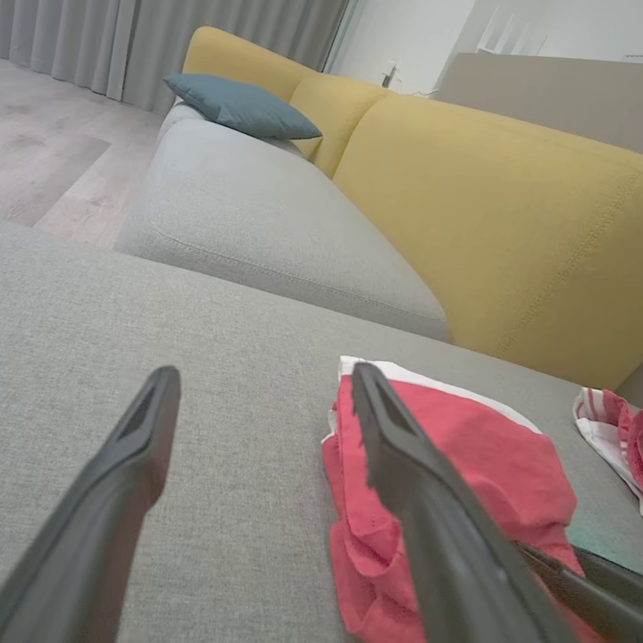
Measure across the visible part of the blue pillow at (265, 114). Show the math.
Physical size ≈ 64.6 cm
Edge pixels: (166, 78), (321, 135)
Size in pixels = √((321 - 166)² + (135 - 78)²) = 165 px
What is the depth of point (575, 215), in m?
0.636
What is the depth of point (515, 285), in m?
0.703
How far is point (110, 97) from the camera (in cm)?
320.8
